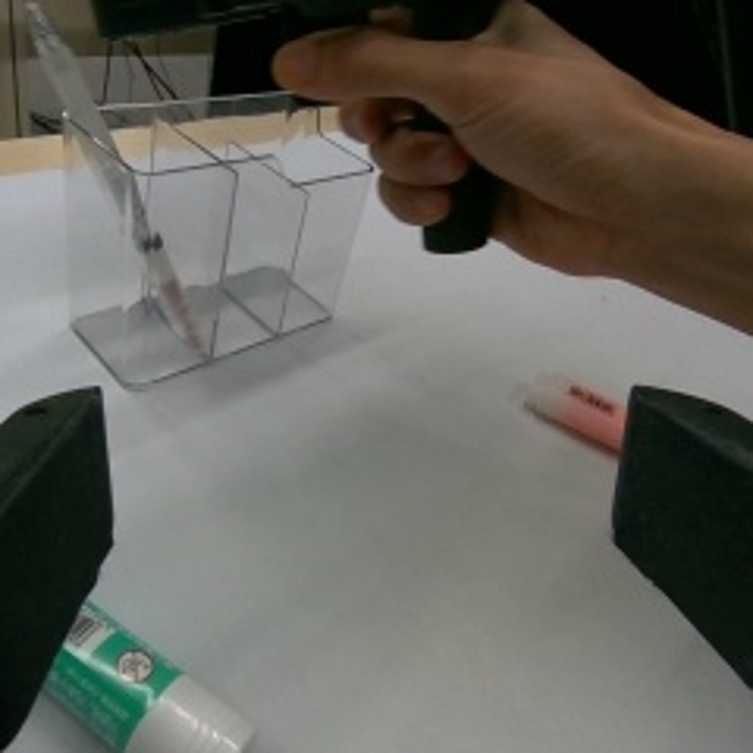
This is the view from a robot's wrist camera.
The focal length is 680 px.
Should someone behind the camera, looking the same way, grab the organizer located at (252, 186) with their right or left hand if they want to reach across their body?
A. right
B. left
A. right
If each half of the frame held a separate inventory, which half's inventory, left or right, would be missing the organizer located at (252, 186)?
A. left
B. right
B. right
